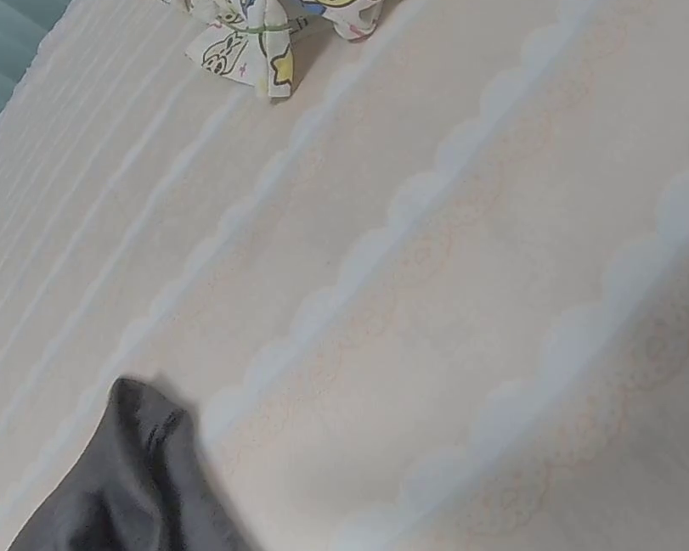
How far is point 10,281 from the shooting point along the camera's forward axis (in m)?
0.375

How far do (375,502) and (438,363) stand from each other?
4.9 centimetres

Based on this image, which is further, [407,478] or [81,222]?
[81,222]

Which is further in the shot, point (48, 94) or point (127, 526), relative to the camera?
point (48, 94)

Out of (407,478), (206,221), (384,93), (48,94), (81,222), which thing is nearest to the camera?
(407,478)

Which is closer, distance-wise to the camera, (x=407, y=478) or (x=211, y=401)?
(x=407, y=478)

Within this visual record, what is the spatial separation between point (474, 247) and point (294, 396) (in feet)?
0.274

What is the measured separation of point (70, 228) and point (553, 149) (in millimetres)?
349

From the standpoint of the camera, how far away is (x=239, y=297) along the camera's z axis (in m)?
0.200

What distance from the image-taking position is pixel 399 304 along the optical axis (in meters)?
0.162

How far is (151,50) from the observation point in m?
0.388

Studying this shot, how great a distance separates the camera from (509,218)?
0.513 feet

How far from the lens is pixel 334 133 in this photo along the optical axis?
0.213m

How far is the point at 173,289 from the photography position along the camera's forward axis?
0.738 feet

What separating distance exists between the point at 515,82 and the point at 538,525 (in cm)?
15.4

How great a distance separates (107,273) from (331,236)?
17.1 centimetres

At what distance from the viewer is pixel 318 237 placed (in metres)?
0.192

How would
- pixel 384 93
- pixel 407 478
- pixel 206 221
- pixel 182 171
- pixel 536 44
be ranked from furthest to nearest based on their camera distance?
pixel 182 171
pixel 206 221
pixel 384 93
pixel 536 44
pixel 407 478

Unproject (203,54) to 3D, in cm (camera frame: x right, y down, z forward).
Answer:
(-9.3, -16.7, 30.7)

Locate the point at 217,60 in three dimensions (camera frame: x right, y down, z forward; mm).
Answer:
(-80, -154, 295)

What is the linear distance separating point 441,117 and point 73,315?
26.0 cm

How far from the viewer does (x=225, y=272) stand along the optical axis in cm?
21.1

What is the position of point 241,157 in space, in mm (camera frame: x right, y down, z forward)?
(-54, -66, 241)
